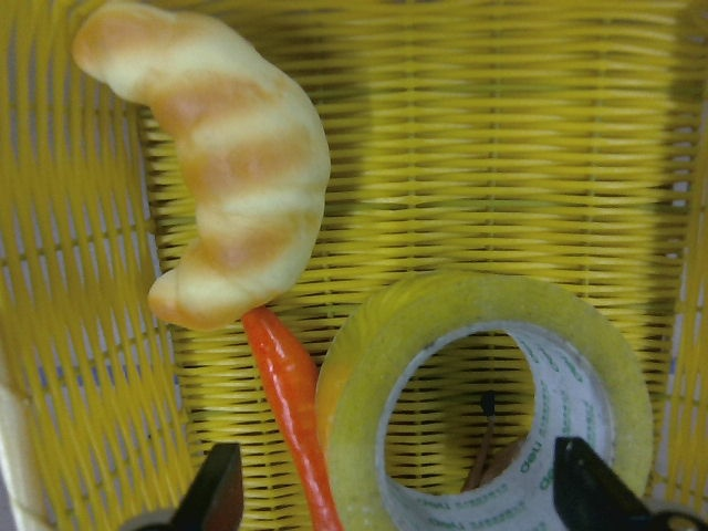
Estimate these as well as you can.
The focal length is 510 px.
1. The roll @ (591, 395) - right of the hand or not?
Yes
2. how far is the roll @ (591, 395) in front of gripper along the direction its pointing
1.9 centimetres
